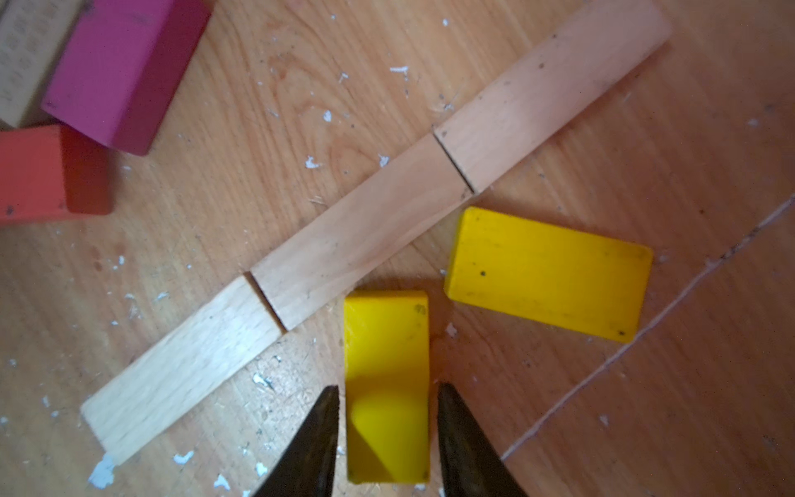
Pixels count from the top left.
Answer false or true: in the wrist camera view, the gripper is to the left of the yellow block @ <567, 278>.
True.
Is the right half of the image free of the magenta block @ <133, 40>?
Yes.
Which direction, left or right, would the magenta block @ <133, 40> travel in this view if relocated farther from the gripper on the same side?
Left.
